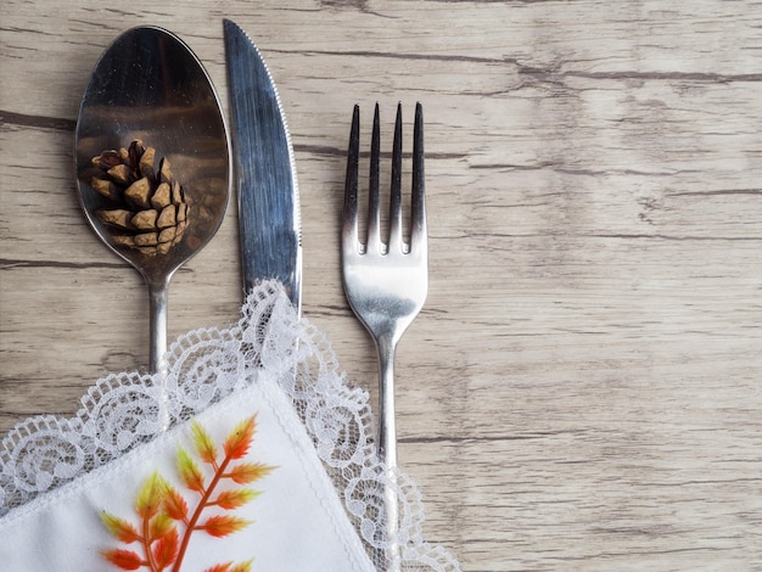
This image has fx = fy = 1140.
(1) how far away is the knife seen at (262, 170) from the camera in this shot
(Unit: cm) Digits only.
Solution: 33.3
(2) What's the biggest dimension of the fork tine seen at (396, 188) (cm)? Digits only.
Solution: 4.3
(3) the pine cone seen at (140, 200) how wide
(Unit: cm) Digits only.
Solution: 2.4
(4) Determine the physical width of the fork seen at (385, 275). (Unit: cm) Digits only.
Solution: 2.3
(5) open gripper how much for the knife seen at (262, 170) (cm)? Digits only.
Solution: 1.7
(6) Estimate the spoon seen at (172, 132)'s real width, not how big it looks in the image. (Unit: cm) Digits only.
Solution: 4.4
